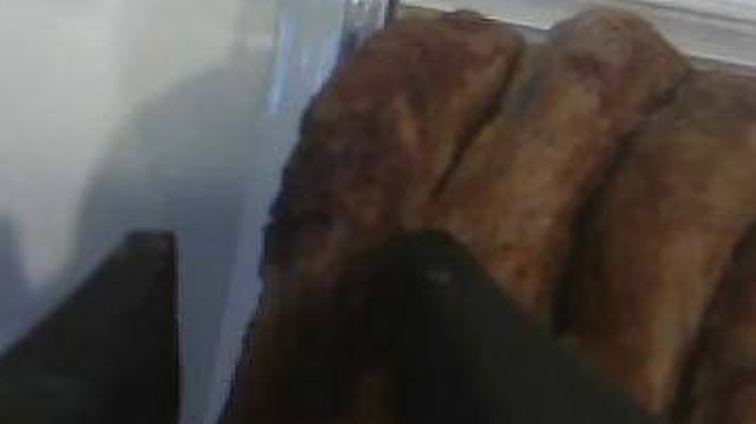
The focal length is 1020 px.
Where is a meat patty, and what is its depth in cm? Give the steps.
Pixel: (704, 162)
Edges: (603, 185), (729, 254)
Apparent size = √((729 - 603)² + (254 - 185)²) = 144 px
True size ≈ 1.9 cm
Depth = focal length · true size / apparent size = 1020 · 1.9 / 144 = 13.5 cm
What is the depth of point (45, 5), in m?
0.180
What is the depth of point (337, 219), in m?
0.114
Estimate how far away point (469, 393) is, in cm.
8.4
